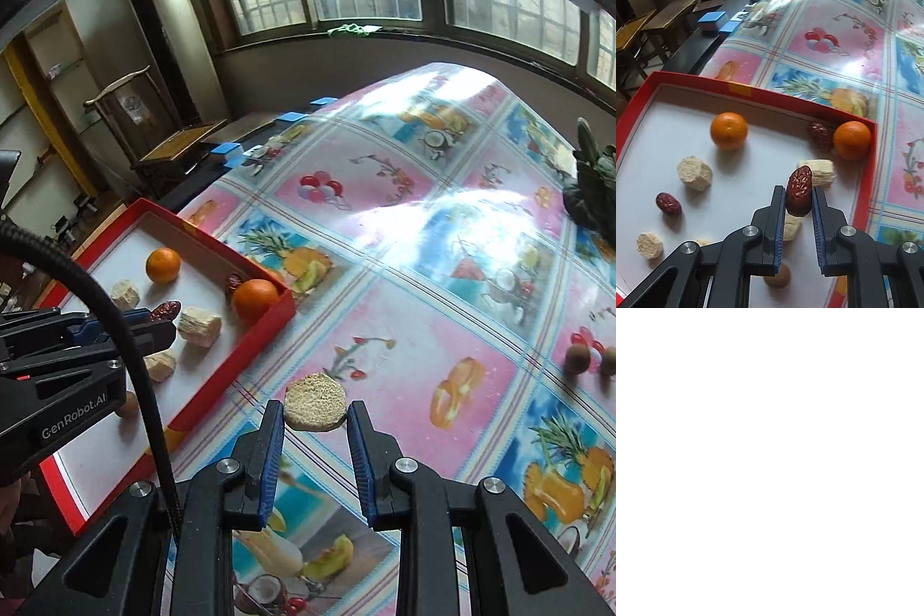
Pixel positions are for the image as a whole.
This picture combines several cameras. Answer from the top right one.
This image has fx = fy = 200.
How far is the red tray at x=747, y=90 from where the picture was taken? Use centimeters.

around 18.8 cm

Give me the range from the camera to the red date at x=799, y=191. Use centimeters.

around 11.8 cm

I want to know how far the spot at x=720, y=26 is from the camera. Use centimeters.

around 26.4 cm

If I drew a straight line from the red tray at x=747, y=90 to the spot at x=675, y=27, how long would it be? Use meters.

around 1.104 m

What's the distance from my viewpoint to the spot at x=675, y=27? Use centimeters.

around 90.5 cm

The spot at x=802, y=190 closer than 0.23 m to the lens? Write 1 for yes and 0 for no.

1

